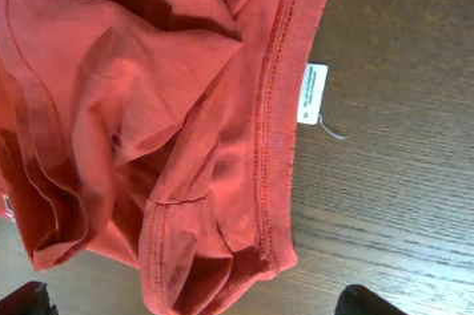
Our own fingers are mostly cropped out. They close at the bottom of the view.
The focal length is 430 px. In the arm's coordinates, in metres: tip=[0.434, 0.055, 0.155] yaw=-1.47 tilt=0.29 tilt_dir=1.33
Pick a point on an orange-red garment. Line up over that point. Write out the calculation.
Orange-red garment: at (41, 60)
Going straight down, the gripper lands at: (274, 120)
Offset right in the picture ≈ -0.121 m
Offset up in the picture ≈ 0.032 m
Picture right, in the arm's axes = (cos(yaw), sin(yaw)) = (cos(-1.47), sin(-1.47)) = (0.101, -0.995)
Picture up, in the arm's axes = (-sin(yaw), cos(yaw)) = (0.995, 0.101)
Move = offset right × picture right + offset up × picture up = -0.121 × (0.101, -0.995) + 0.032 × (0.995, 0.101) = (0.020, 0.124) m
Goal = tip + move = (0.434, 0.055) + (0.020, 0.124) = (0.454, 0.179) m
Length of the move = √(0.020² + 0.124²) = 0.126 m
Lined up before the move (within 0.02 m)? 0.126 ≥ 0.02, so no
